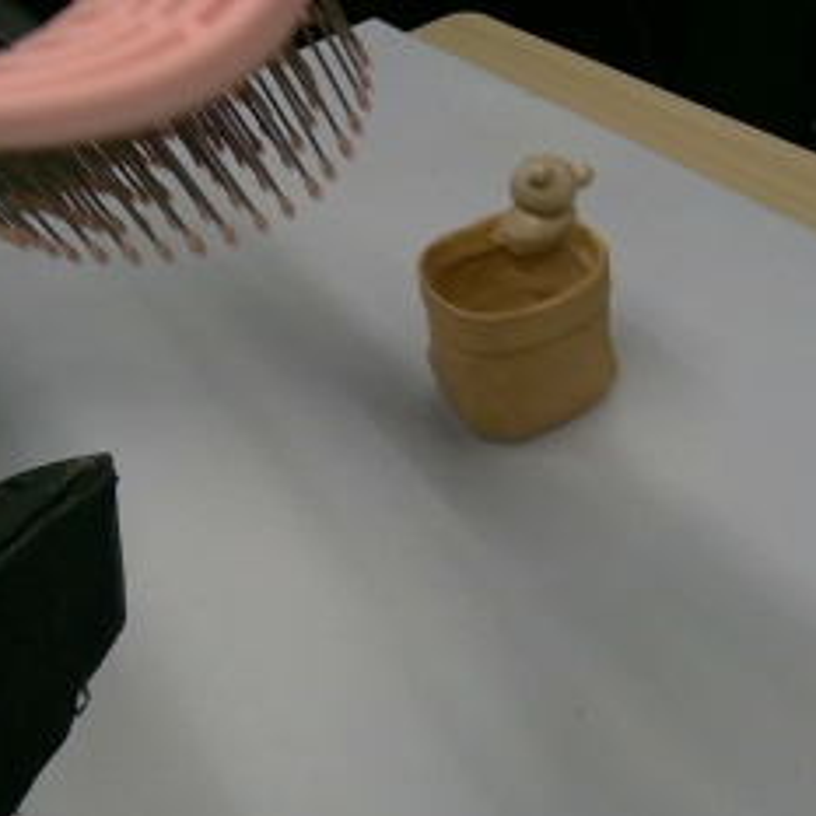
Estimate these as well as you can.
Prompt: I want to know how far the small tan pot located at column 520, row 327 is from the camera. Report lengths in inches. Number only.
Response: 11.4

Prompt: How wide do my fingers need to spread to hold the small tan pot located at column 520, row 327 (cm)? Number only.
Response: 7.1

